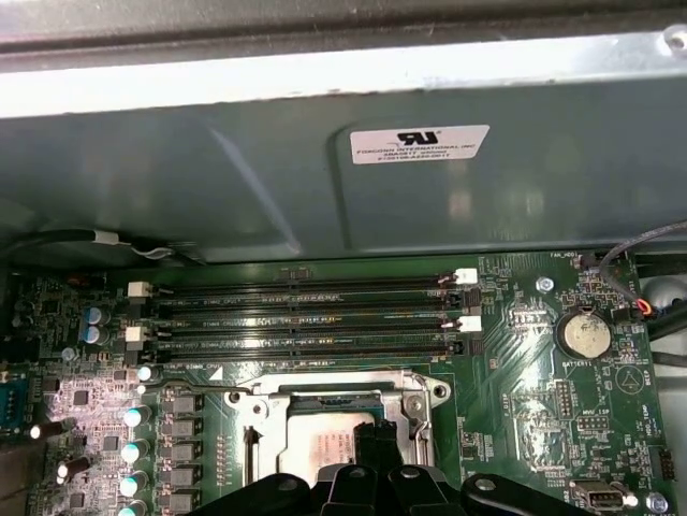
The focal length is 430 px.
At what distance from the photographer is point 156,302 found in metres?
0.199

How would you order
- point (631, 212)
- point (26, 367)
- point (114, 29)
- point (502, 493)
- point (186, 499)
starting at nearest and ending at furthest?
point (114, 29)
point (502, 493)
point (631, 212)
point (186, 499)
point (26, 367)

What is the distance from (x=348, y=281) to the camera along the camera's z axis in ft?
0.663

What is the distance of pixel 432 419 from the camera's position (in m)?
0.189

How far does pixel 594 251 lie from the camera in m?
0.197

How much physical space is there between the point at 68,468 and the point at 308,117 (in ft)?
0.627

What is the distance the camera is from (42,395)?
20.1cm

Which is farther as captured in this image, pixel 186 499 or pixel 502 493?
pixel 186 499

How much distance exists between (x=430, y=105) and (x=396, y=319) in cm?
12.8

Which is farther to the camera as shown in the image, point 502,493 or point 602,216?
point 602,216

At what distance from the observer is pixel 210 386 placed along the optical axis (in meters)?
0.194

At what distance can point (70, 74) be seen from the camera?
6.1cm

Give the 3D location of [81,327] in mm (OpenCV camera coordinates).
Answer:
(-128, 31, 207)

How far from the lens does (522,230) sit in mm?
173

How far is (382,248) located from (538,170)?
0.089 meters

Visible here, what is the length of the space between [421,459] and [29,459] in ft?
0.572

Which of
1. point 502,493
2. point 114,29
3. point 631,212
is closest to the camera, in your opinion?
point 114,29

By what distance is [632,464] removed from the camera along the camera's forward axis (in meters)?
0.181

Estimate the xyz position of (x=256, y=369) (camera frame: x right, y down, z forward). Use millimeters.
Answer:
(-40, 49, 197)

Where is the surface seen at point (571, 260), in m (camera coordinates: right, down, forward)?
(0.108, -0.002, 0.199)

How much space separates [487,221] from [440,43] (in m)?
0.111

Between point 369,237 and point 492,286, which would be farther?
point 492,286

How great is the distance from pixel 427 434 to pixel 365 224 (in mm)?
96
